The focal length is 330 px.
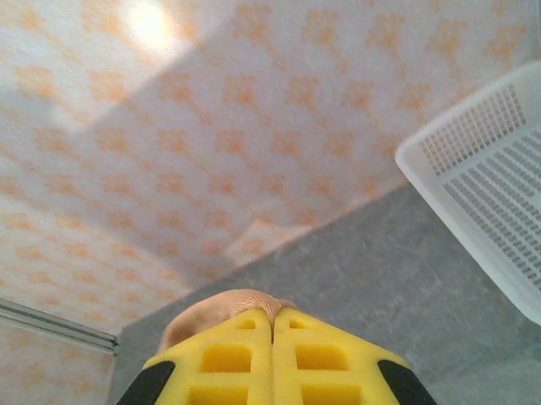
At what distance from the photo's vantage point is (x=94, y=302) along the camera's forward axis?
2.753 feet

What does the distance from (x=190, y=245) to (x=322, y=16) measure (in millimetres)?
513

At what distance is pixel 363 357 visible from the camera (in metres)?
0.07

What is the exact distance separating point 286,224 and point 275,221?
27mm

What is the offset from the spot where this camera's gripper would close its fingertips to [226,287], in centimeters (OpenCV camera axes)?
(-11.4, 17.3, 69.1)

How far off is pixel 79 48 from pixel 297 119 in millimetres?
322

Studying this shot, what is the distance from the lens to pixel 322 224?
2.334 ft

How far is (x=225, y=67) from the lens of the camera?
1.543ft

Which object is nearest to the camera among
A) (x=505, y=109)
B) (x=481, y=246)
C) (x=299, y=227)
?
(x=481, y=246)

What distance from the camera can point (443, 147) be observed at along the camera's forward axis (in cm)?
56.4

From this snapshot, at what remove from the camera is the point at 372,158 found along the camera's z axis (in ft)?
2.01

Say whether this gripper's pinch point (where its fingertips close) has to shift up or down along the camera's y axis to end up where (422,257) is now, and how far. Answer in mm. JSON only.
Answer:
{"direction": "down", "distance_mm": 61}

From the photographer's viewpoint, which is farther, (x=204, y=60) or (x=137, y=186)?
(x=137, y=186)

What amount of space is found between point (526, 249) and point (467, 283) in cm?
9.1

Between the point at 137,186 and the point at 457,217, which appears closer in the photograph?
the point at 457,217

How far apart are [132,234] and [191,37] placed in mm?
420

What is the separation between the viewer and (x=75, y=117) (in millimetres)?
496

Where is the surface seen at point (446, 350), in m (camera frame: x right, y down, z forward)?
(0.239, 0.209, 0.453)

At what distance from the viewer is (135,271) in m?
0.77

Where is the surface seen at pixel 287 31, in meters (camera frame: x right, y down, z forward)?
(0.019, -0.229, 0.446)

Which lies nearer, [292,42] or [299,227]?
[292,42]

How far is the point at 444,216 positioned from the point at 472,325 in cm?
15.6

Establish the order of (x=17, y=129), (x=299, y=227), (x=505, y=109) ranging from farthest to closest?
(x=299, y=227) > (x=505, y=109) > (x=17, y=129)

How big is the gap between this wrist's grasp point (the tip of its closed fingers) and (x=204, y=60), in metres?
0.44

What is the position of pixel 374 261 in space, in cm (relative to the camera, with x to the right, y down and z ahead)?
(18.1, 11.2, 59.2)

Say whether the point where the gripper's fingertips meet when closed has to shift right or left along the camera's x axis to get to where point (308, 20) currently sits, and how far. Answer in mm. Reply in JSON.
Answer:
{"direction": "right", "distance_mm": 46}

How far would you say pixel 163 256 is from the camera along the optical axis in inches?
29.26
